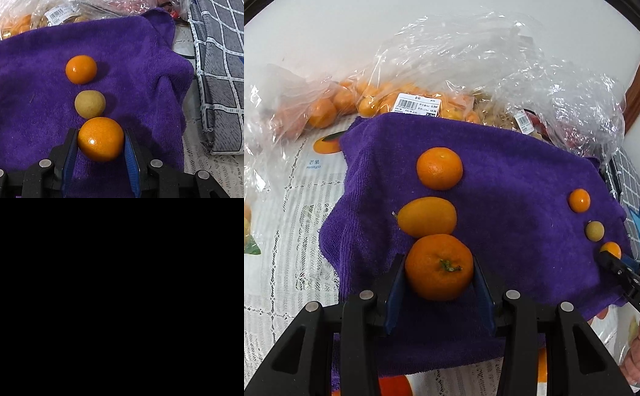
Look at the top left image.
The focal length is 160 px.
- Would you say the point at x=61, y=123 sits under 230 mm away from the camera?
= yes
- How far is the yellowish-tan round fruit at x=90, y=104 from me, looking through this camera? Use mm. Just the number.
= 133
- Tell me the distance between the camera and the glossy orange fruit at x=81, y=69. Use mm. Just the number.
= 154
